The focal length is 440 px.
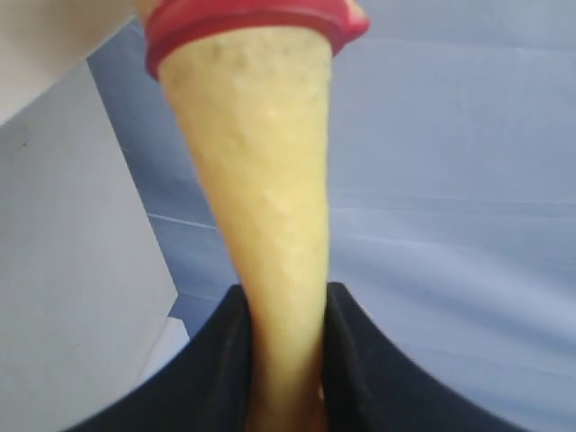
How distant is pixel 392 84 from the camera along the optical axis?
1.464ft

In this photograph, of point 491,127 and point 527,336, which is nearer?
point 491,127

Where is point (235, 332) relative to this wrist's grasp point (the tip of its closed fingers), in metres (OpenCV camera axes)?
(-0.009, -0.006, -0.034)

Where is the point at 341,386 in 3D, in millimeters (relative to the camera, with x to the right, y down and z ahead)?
(9, 30, 70)

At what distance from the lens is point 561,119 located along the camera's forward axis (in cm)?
41.4

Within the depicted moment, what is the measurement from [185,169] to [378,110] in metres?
0.293

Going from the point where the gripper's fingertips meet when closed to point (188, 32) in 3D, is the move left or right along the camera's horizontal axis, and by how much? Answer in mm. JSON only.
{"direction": "left", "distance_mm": 17}

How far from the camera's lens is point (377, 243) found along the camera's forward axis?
0.602m

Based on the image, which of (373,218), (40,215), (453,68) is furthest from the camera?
(373,218)

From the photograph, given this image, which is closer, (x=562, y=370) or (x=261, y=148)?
(x=261, y=148)

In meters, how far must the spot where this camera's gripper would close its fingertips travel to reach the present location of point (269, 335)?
0.029

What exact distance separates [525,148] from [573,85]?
73mm

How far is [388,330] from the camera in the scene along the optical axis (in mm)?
731

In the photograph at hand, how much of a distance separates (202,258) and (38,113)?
44.1 centimetres

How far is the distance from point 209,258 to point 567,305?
0.523 m

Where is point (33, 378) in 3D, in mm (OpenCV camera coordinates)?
(-225, 161, 398)

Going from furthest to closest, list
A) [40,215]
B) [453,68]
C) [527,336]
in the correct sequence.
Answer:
[527,336] > [453,68] > [40,215]

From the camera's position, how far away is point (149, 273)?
1.881 feet

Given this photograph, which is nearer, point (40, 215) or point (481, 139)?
point (40, 215)

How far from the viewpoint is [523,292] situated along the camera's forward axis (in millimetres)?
577

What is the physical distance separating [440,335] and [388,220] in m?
0.249

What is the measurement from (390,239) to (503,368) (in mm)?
312

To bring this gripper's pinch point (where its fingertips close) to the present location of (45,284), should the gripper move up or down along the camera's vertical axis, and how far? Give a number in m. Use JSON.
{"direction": "down", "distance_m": 0.045}

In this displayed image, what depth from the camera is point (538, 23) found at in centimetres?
37.0

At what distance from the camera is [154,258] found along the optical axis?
0.579m

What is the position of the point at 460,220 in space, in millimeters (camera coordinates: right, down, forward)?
(207, 28, 531)

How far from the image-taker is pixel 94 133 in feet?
1.402
